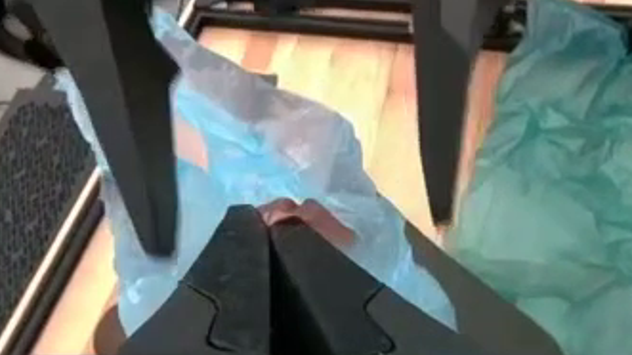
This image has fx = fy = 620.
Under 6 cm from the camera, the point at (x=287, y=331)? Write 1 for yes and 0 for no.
0

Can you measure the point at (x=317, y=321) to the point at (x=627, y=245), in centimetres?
57.6 cm

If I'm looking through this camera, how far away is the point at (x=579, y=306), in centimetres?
56.0 cm

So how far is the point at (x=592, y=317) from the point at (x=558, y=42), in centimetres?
27.8 cm

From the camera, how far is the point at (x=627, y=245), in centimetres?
58.3 cm

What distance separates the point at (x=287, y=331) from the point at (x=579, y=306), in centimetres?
52.9 cm

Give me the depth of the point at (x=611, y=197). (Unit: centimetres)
62.3 cm

